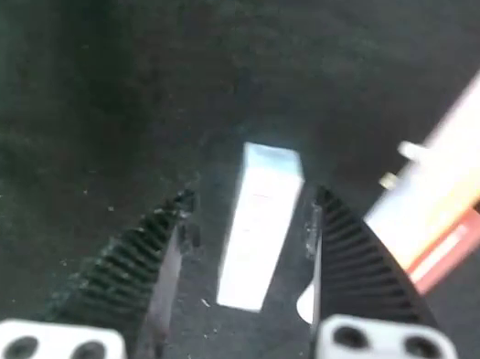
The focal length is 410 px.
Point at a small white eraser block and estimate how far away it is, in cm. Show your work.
Pixel: (260, 229)
Endpoints: (231, 223), (286, 234)
Size in pixels = sqrt((286 - 231)^2 + (234 - 223)^2) = 56 px
Real size: about 1.9 cm
Distance from the camera = focal length * real size / size in pixels = 410 * 1.9 / 56 = 13.9 cm
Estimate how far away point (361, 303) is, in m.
0.09
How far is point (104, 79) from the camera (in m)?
0.13
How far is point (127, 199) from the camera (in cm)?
15.1
